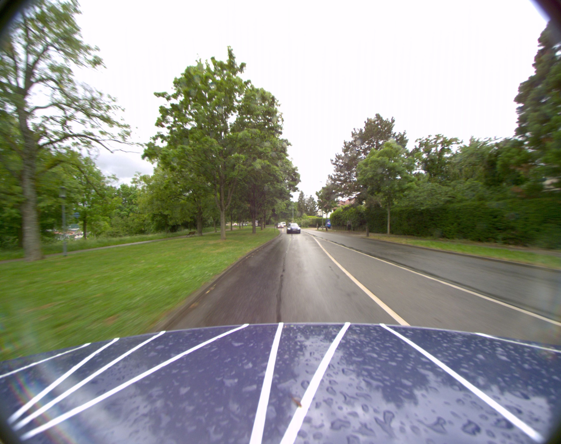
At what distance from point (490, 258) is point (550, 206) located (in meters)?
3.53

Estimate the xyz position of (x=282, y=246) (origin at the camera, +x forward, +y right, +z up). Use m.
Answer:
(12.93, 0.07, -1.48)

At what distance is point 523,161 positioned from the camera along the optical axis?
830 cm

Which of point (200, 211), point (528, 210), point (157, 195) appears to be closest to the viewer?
point (528, 210)

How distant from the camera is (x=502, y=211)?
9455 mm

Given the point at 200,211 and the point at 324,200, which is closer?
the point at 200,211

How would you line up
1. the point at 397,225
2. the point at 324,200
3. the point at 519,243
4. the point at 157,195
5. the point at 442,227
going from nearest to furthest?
the point at 519,243, the point at 442,227, the point at 397,225, the point at 157,195, the point at 324,200

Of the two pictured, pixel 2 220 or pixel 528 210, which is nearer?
pixel 528 210

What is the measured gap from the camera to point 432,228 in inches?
539

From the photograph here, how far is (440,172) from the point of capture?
20.1 meters

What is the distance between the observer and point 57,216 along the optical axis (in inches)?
636

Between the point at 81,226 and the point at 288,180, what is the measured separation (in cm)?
3092

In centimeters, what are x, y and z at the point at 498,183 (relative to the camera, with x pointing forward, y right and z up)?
(1187, 1309, 244)

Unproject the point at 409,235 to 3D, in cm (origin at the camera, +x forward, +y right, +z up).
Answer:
(1604, 1040, -92)

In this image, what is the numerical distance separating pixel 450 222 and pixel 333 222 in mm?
24329

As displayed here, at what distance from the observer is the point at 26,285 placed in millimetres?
5309

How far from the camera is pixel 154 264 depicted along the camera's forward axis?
7542 millimetres

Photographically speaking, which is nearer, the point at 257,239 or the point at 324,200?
the point at 257,239

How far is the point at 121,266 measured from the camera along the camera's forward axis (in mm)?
7265

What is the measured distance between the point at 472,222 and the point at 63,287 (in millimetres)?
17063

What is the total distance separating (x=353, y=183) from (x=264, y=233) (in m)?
12.4

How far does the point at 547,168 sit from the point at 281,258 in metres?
11.9

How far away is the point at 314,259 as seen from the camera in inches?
345
